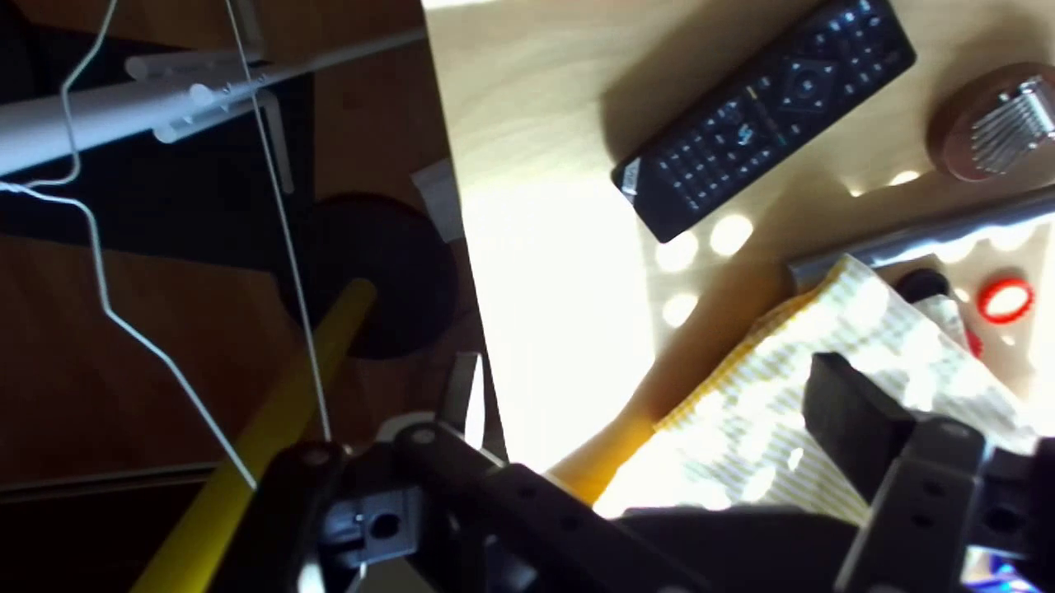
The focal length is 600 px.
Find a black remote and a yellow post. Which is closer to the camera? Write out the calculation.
Black remote: at (841, 54), depth ≈ 30.4 cm
Yellow post: at (181, 567), depth ≈ 61.4 cm
Comparison: 30.4 < 61.4
Closer to the camera: black remote
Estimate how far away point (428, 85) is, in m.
1.055
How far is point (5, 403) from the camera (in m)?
1.413
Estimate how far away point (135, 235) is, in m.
1.167
